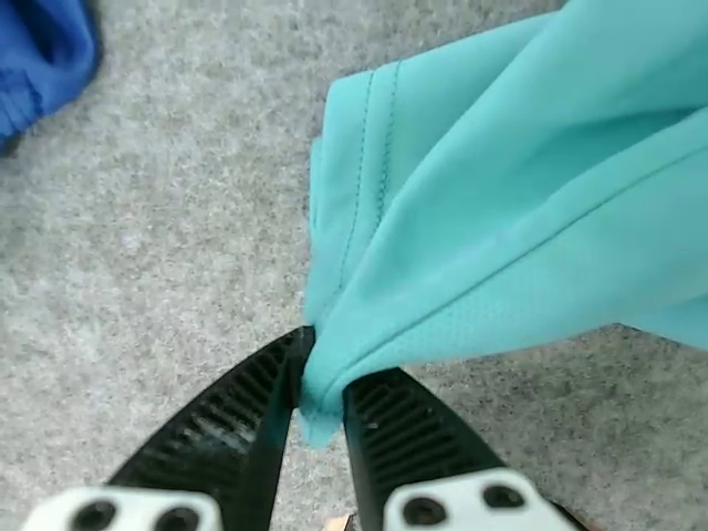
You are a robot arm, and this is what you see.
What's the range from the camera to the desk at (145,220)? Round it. 6 inches
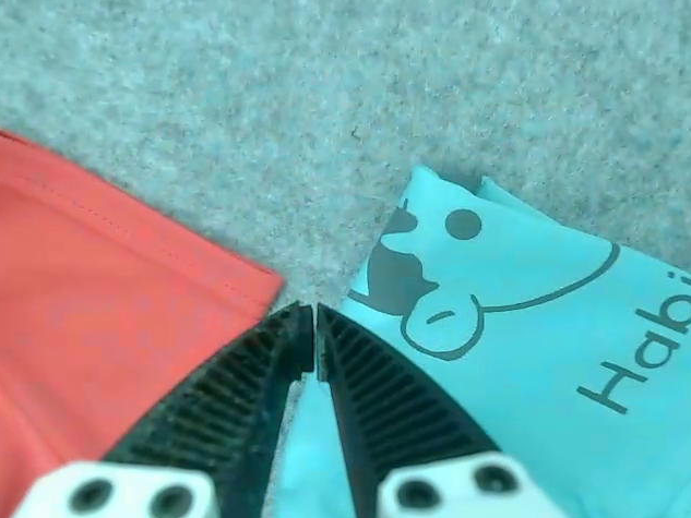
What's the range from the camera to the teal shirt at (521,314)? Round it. 6 inches
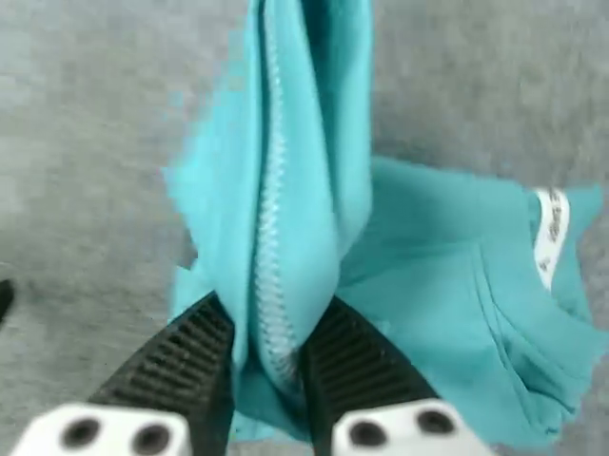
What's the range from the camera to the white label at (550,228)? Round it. 7 inches
